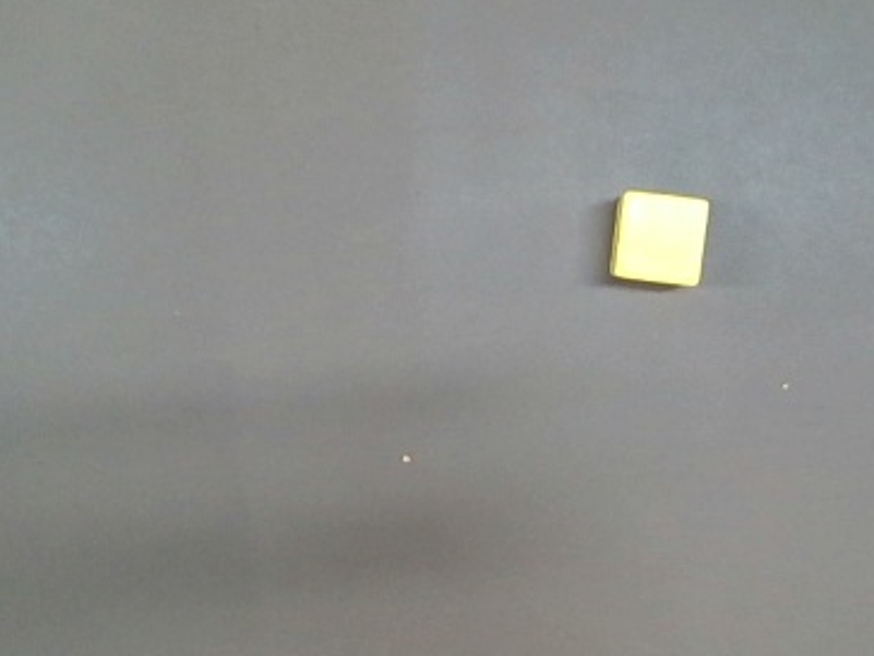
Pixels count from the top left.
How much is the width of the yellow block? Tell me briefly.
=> Just about 5.1 centimeters.
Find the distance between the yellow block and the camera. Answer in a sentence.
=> It's 54.3 centimeters away.
